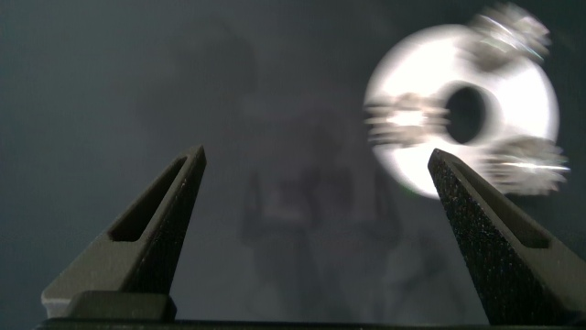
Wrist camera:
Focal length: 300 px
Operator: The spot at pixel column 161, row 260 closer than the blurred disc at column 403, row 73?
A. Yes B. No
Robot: A
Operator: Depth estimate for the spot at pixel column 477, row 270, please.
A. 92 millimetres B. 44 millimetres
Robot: A
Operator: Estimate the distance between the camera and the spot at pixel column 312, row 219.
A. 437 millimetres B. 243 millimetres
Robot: B
